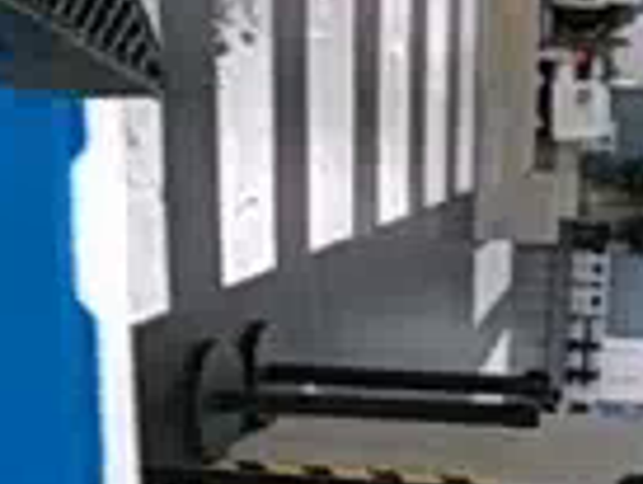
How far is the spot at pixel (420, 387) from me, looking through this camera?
2.79 m
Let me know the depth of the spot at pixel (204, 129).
2.74 m
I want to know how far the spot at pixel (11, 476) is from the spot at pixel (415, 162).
4.59 m
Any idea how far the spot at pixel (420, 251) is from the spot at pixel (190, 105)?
2.77 m
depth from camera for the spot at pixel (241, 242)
3.01 m
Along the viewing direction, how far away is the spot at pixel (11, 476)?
0.57 m
